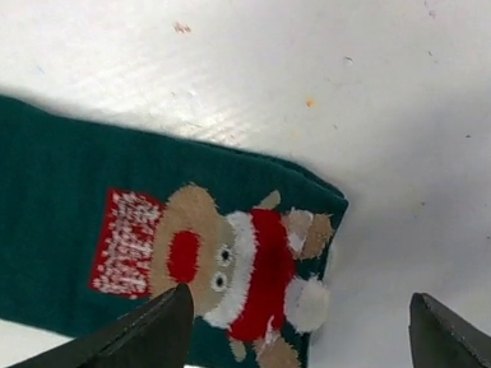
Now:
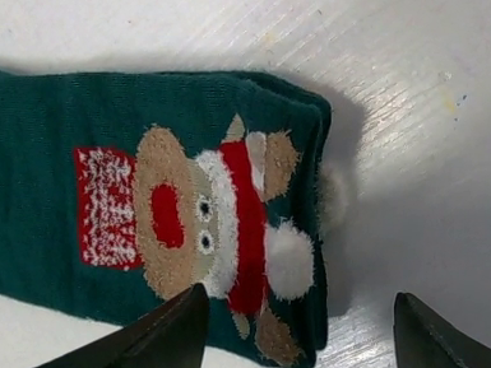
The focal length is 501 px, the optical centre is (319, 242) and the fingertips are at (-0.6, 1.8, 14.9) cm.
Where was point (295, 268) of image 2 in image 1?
[319, 310]
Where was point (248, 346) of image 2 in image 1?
out of view
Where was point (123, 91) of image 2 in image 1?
[171, 152]
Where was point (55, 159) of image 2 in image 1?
[84, 195]
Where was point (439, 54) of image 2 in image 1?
[411, 173]
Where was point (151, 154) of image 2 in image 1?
[181, 205]
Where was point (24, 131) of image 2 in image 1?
[54, 166]
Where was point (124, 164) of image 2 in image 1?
[153, 210]
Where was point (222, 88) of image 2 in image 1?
[270, 171]
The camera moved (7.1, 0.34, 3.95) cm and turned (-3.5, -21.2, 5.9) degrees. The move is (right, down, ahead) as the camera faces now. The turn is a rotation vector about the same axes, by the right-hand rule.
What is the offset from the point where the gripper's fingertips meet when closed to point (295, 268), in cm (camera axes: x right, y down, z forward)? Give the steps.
Match in image 1: (319, 310)
Lens distortion: small
With the camera's turn undone = (319, 310) rotated by (3.5, 21.2, -5.9) degrees = (519, 272)
Shift in x = 519 − 295 = 224 px
Pixels from centre = 519 − 319 = 200 px
Depth = (focal length × move right − pixels from centre × move ahead) / shift = (501 × 7.1 − 200 × 3.95) / 224 = (3557.1 − 790) / 224 = 2767.1 / 224 = 12.4 cm
Right of the camera = (x − centre x) × depth / focal length = (295 − 319) × 12.4 / 501 = -0.6 cm
Down from the camera = (y − centre y) × depth / focal length = (268 − 242) × 12.4 / 501 = 0.6 cm
Offset = (right, down, depth) − fingertips = (-0.6, 0.6, 12.4) − (-0.6, 1.8, 14.9) = (0.0, -1.2, -2.5) cm
Between the fingers? no
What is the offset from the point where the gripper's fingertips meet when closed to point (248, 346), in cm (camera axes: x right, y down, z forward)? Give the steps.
Match in image 1: out of view, so can't triangulate
Depth ≈ 15.9 cm
Right of the camera = (x − centre x) × depth / focal length = (248 − 319) × 15.9 / 501 = -2.3 cm
Down from the camera = (y − centre y) × depth / focal length = (346 − 242) × 15.9 / 501 = 3.3 cm
Offset = (right, down, depth) − fingertips = (-2.3, 3.3, 15.9) − (-0.6, 1.8, 14.9) = (-1.7, 1.5, 1.0) cm
Between the fingers? maybe
